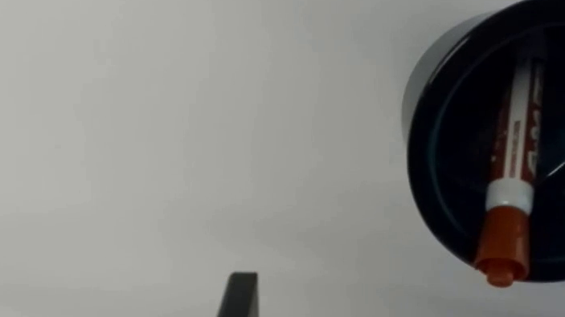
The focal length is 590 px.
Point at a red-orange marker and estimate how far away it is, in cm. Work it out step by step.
Location: (501, 260)
Edges: (491, 159), (536, 162)
Apparent span = √((536 - 491)² + (162 - 159)²) = 45 px
Actual span ≈ 1.6 cm
Depth = focal length × actual span / apparent span = 590 × 1.6 / 45 = 21.0 cm
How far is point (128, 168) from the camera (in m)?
0.321
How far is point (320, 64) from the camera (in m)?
0.294
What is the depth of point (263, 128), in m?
0.307
